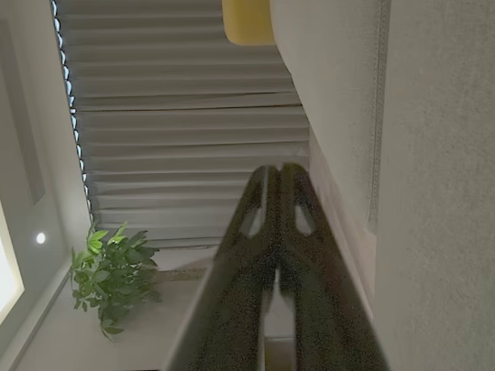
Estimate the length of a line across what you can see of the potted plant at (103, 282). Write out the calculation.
Actual size: about 54.6 cm
Opposite edges: (72, 287), (153, 275)
Size in the image = sqrt((153 - 72)^2 + (287 - 275)^2) = 82 px
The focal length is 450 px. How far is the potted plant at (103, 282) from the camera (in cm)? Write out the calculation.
Distance = focal length * actual size / size in the image = 450 * 54.6 / 82 = 299.6 cm
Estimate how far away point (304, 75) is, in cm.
113.7
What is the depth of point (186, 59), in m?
2.855
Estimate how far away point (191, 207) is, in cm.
328.8
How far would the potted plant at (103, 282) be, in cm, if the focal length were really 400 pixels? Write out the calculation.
Distance = focal length * actual size / size in the image = 400 * 54.6 / 82 = 266.3 cm
